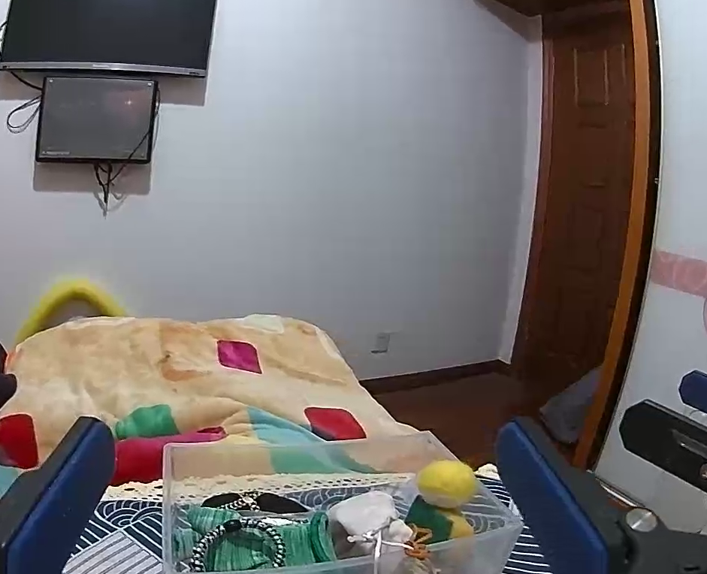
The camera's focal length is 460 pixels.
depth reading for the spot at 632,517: 7cm.
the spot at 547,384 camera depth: 221cm.
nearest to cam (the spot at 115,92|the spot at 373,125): The spot at 115,92.
